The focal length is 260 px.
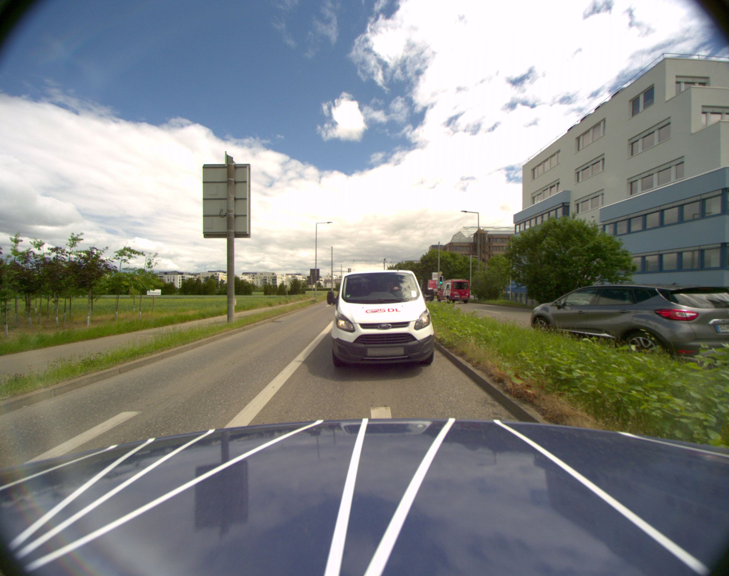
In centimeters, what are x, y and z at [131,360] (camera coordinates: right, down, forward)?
(-525, 157, 574)

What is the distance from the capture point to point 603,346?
455cm

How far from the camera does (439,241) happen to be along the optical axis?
4574 centimetres

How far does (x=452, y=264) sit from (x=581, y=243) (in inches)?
2257

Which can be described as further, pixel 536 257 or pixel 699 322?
pixel 536 257

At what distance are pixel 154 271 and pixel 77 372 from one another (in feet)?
54.9

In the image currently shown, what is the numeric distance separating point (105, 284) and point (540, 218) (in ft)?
154

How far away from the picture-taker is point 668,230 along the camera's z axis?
20.2m

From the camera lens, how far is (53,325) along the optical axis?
17.9 m

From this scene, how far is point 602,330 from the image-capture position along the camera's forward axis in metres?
5.47

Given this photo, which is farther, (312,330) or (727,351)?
(312,330)

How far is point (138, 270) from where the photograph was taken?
1898 cm

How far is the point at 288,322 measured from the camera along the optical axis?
13382mm

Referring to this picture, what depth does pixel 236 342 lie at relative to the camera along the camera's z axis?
839 cm

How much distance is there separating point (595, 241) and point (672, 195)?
39.0 ft

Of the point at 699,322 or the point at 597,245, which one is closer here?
the point at 699,322

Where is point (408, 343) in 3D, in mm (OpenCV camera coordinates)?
(710, 866, 4237)

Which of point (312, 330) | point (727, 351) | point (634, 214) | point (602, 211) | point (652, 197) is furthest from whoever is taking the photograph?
point (602, 211)

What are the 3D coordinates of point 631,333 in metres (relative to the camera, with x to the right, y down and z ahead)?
(5.07, 0.81, 4.89)

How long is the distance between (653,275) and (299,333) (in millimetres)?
28956

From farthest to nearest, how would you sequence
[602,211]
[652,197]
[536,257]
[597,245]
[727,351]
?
1. [602,211]
2. [652,197]
3. [536,257]
4. [597,245]
5. [727,351]

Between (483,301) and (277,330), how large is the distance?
2190 cm

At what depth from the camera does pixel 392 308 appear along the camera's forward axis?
470cm
